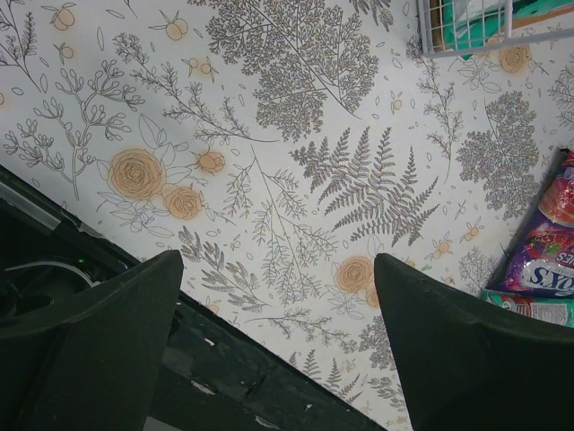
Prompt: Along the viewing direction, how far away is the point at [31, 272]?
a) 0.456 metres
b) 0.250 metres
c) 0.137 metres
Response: b) 0.250 metres

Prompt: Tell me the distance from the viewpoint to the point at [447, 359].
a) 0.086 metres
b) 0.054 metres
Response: a) 0.086 metres

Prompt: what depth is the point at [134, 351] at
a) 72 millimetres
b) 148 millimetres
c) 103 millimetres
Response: c) 103 millimetres

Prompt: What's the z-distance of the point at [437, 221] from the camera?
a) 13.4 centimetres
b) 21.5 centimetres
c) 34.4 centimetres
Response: c) 34.4 centimetres

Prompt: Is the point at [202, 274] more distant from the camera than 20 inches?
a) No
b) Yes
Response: a) No

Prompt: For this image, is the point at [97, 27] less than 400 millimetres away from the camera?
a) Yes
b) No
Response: a) Yes

